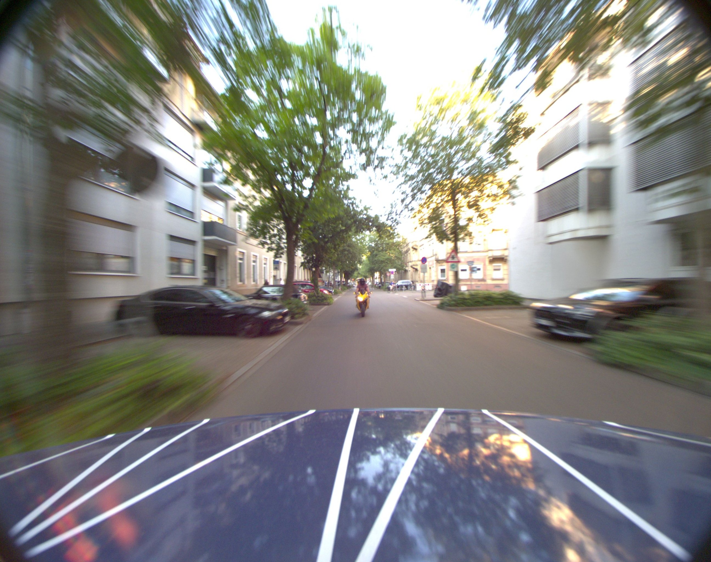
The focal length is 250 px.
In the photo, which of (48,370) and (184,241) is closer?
(48,370)

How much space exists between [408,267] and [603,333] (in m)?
50.2

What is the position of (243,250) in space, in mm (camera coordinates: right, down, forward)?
(-8584, -2521, 18963)

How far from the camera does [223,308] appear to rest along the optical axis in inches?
273

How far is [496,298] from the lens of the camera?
13329mm

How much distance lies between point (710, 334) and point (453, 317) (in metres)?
7.73

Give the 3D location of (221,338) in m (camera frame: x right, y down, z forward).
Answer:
(-3.65, 1.47, 6.73)

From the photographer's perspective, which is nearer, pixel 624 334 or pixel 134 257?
pixel 134 257

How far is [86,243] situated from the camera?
26.5ft

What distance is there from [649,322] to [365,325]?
274 inches

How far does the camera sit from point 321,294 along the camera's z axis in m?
18.2

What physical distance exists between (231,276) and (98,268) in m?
8.76

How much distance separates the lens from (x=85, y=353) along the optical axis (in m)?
5.77

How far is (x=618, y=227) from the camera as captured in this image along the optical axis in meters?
10.6

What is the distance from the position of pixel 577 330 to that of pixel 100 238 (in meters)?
14.2

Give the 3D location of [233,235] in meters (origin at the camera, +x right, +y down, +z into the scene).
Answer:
(-7.89, -3.05, 15.98)

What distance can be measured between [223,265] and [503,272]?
102 feet

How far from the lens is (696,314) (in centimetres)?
392

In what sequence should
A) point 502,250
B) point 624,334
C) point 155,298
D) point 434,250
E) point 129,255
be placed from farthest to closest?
1. point 434,250
2. point 502,250
3. point 155,298
4. point 624,334
5. point 129,255

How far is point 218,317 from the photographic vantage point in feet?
21.7

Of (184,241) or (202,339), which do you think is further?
(184,241)

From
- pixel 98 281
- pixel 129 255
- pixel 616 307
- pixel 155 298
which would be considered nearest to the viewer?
pixel 129 255

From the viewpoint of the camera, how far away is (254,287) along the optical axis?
2093 cm
